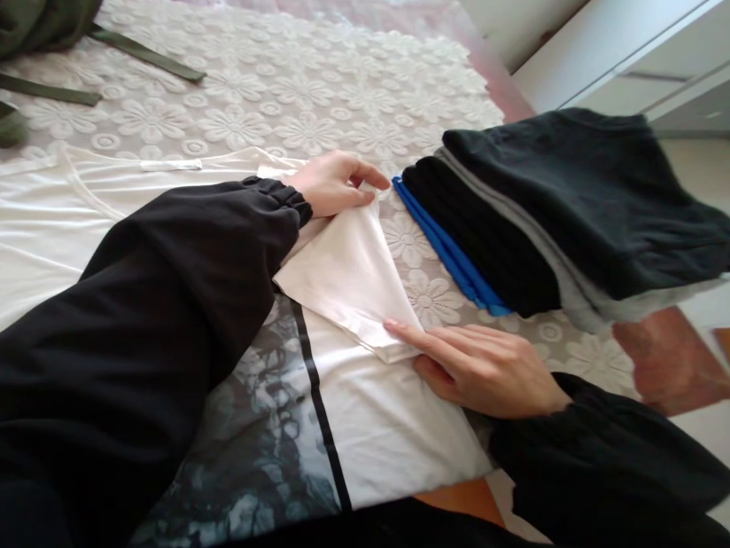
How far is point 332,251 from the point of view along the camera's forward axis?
0.304 meters

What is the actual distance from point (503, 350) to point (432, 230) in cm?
19.1

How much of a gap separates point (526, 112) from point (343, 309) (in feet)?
1.877

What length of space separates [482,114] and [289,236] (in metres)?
0.494

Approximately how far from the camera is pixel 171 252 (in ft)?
0.502

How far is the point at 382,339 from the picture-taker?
0.287 meters

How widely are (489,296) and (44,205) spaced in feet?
1.598

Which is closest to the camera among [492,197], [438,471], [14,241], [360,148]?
[14,241]

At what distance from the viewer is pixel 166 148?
0.278 metres

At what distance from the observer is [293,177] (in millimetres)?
263

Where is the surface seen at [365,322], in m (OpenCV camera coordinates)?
(-0.001, 0.066, 0.292)

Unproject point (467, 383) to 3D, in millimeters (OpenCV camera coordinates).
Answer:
(79, 119, 259)

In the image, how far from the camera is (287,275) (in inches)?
10.73

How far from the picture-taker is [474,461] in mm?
290

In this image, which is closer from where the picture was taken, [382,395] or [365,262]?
[382,395]

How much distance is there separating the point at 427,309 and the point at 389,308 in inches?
2.15

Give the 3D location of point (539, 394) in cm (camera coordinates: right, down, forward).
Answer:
(13.2, 13.0, 27.3)

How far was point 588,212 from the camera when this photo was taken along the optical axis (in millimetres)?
331

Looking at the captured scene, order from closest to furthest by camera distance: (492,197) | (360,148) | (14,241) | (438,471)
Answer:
1. (14,241)
2. (438,471)
3. (492,197)
4. (360,148)

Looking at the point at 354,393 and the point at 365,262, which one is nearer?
the point at 354,393

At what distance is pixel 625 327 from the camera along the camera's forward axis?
0.468m

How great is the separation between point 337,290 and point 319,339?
0.227ft

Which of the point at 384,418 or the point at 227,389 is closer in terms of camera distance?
the point at 227,389
